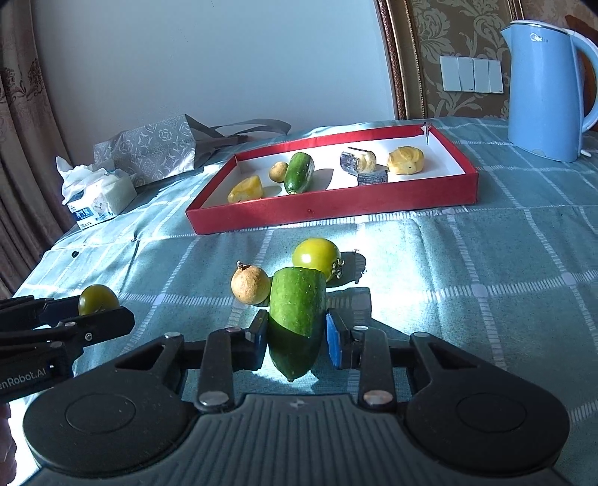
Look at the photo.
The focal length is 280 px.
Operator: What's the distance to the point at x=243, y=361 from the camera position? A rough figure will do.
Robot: The depth is 9 centimeters.
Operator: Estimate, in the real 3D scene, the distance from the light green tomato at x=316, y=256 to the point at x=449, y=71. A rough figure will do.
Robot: That's roughly 62 centimeters.
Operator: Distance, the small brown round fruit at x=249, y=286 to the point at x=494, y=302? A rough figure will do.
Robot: The distance is about 17 centimeters.
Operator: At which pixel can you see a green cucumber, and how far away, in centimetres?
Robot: x=297, y=310, 13 centimeters
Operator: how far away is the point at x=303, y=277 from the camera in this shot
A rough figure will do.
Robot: Around 14 centimeters.
